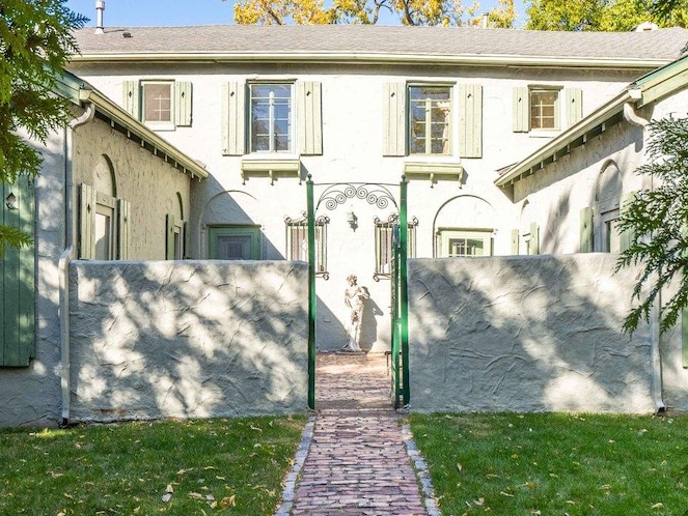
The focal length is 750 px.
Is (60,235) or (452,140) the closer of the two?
(60,235)

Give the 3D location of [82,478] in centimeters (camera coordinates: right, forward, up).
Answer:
(-228, 649, -192)

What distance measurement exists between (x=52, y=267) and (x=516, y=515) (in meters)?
6.36

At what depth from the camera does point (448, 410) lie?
9251 mm

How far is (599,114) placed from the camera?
10.3 m

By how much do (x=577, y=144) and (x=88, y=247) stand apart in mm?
7541

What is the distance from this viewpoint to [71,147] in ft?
30.2

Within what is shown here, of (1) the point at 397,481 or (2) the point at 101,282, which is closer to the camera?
(1) the point at 397,481

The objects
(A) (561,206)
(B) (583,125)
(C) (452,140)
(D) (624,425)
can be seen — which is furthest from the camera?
(C) (452,140)

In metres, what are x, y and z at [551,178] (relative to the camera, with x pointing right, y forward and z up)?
(3.72, 13.49, 1.42)

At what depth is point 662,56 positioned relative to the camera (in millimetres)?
16281

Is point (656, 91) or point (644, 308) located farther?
point (656, 91)

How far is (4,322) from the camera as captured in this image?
29.5 feet

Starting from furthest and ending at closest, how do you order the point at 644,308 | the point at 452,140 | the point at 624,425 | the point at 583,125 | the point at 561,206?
1. the point at 452,140
2. the point at 561,206
3. the point at 583,125
4. the point at 624,425
5. the point at 644,308

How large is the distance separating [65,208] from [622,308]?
272 inches

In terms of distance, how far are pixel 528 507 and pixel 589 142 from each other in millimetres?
7368

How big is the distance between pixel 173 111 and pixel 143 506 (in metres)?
11.8

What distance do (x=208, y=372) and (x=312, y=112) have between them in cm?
824

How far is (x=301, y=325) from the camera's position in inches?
365

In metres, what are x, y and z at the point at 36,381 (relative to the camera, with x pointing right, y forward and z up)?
(-3.76, 9.11, -1.52)

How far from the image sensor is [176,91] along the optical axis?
52.7ft

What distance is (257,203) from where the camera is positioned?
16.0 m

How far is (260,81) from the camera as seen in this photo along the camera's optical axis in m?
16.2
